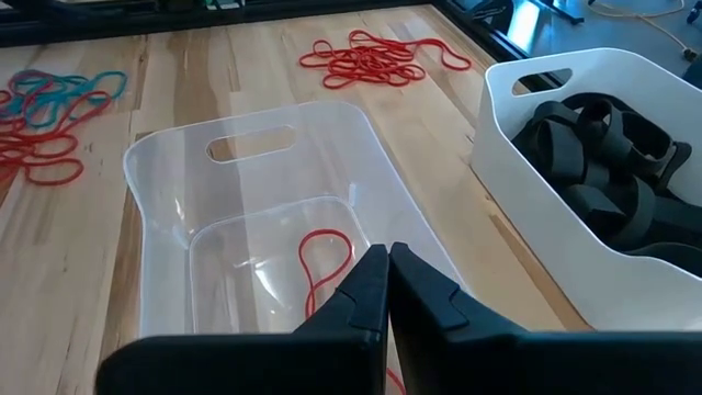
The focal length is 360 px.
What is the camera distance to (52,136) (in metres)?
0.323

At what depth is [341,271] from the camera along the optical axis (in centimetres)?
23.8

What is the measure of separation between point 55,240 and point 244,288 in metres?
0.145

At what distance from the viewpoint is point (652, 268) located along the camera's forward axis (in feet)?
0.535

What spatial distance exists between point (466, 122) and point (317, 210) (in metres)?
0.180

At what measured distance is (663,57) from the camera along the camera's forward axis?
7.597 ft

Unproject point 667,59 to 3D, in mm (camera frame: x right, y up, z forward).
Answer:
(2013, 901, 2293)

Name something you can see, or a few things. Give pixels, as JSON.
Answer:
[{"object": "clear basket", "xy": [176, 164]}]

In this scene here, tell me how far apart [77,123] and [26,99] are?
0.078m

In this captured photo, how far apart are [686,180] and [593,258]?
138 millimetres

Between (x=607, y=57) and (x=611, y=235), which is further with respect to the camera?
(x=607, y=57)

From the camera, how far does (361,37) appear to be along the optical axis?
468 mm

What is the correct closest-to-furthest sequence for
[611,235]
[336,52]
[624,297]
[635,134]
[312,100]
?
[624,297]
[611,235]
[635,134]
[312,100]
[336,52]

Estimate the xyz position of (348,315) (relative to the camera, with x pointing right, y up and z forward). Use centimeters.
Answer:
(-0.2, -2.0, 6.2)

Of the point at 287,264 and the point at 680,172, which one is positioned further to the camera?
the point at 680,172

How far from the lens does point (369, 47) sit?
444 mm

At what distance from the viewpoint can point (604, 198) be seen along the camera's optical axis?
20.8cm

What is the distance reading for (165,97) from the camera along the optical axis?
37.0 centimetres
